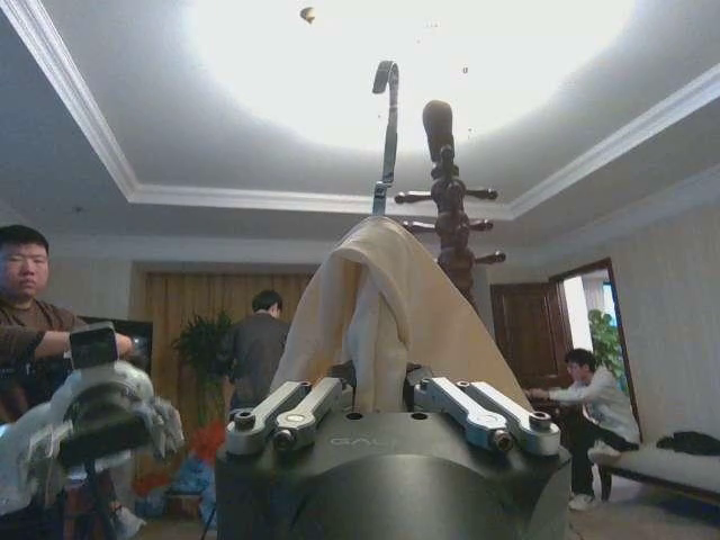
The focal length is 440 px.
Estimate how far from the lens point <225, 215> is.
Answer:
150.4 inches
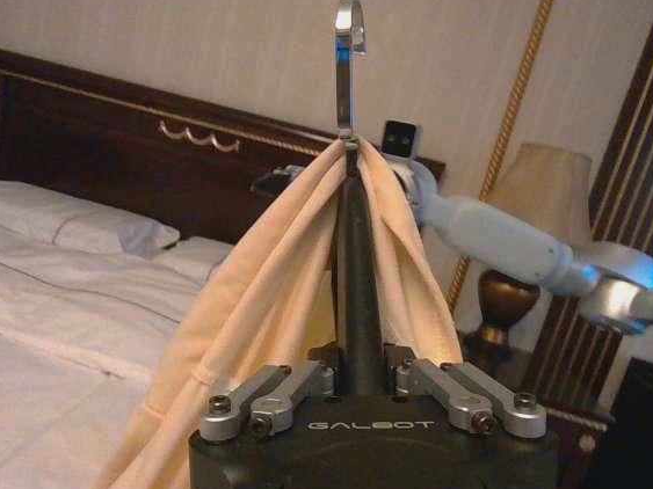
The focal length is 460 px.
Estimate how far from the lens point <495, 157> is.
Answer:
70.3 inches
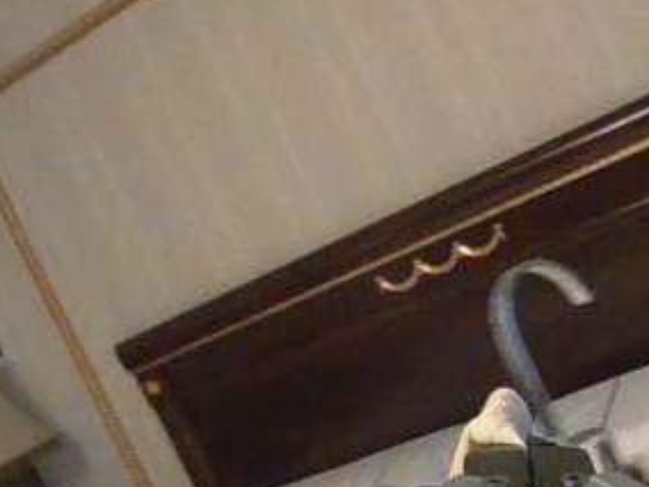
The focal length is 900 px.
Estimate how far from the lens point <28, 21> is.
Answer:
101.2 inches
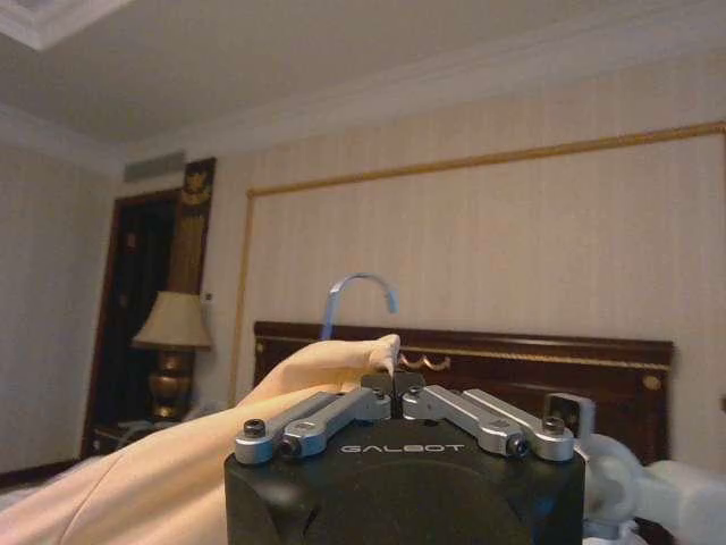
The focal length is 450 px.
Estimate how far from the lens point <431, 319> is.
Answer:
81.9 inches
